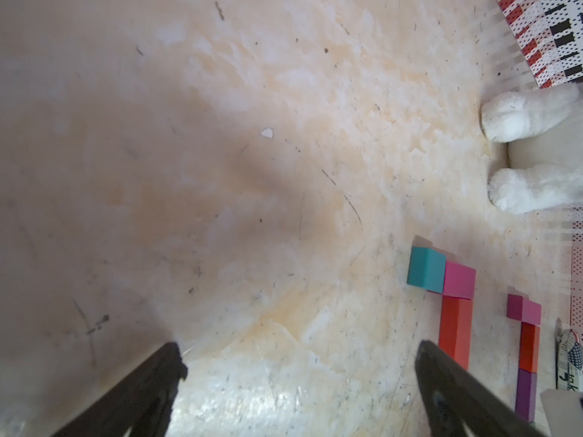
distance camera to the teal square at x=426, y=271 (mm): 191
distance camera to the surface at x=189, y=243 (mm): 111
distance camera to the red rectangle at x=454, y=337 (mm): 218
distance camera to the surface at x=262, y=192 (mm): 130
distance camera to the magenta square at x=459, y=281 (mm): 220
distance camera to the surface at x=44, y=418 (mm): 85
nearest pick (the surface at x=144, y=374, the surface at x=204, y=366): surface at x=144, y=374
Distance (the magenta square at x=459, y=281, the teal square at x=426, y=271) (mm): 56
